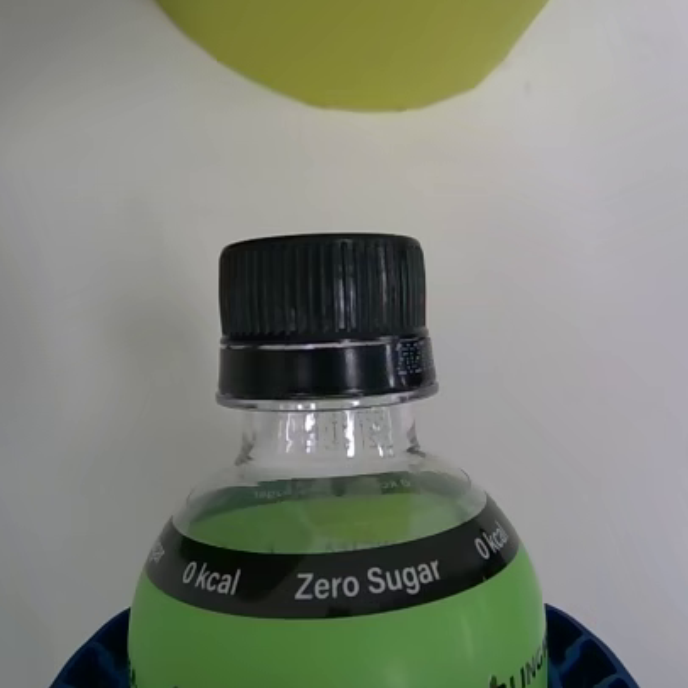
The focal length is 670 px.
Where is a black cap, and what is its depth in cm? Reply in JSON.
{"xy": [283, 316], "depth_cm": 9.2}
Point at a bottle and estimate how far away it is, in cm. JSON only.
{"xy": [339, 670], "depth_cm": 7.7}
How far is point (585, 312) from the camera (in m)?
0.238
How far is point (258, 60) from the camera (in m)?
0.222
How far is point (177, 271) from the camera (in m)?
0.210
